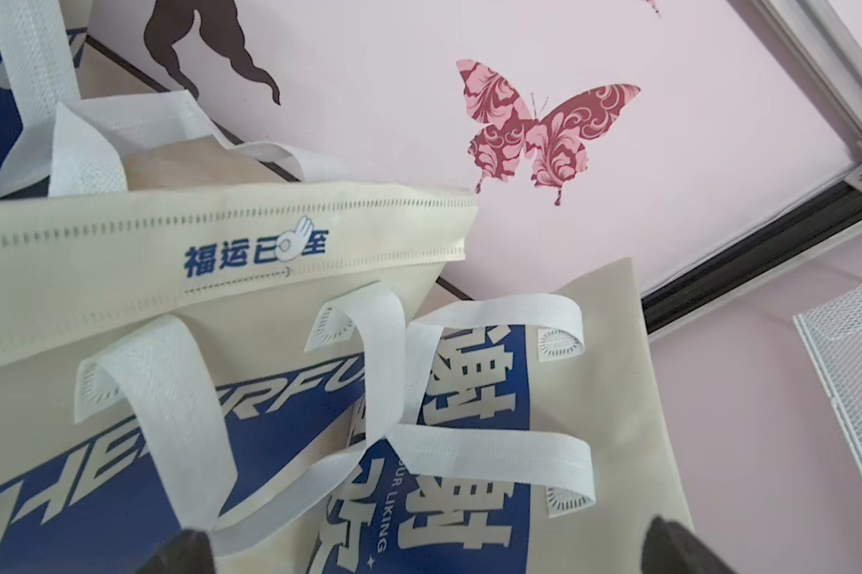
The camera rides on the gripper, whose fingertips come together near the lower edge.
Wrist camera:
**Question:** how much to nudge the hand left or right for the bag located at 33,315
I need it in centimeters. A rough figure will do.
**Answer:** 10 to the left

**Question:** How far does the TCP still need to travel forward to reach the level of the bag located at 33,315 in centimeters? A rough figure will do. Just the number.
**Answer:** 5

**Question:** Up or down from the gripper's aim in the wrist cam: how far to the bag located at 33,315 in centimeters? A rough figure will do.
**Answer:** 2 up

